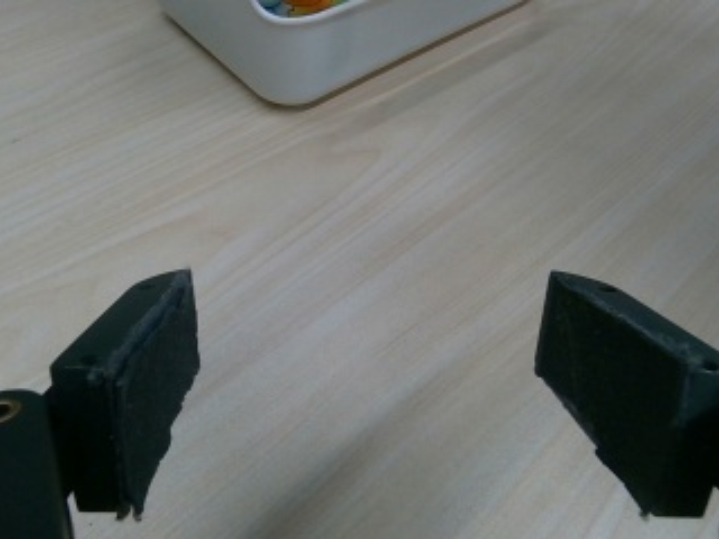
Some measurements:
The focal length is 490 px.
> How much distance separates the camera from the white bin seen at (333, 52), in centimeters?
21.6 cm
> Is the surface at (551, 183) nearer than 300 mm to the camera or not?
Yes
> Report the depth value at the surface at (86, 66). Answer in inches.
9.5 in
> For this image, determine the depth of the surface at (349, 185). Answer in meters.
0.215 m
